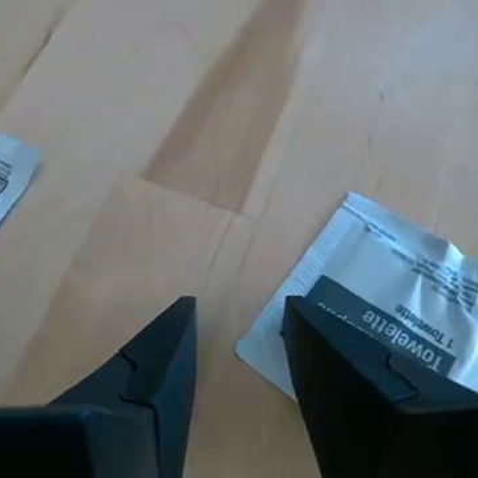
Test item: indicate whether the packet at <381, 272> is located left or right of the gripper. Right.
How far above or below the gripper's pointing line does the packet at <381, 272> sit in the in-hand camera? 17 mm up.
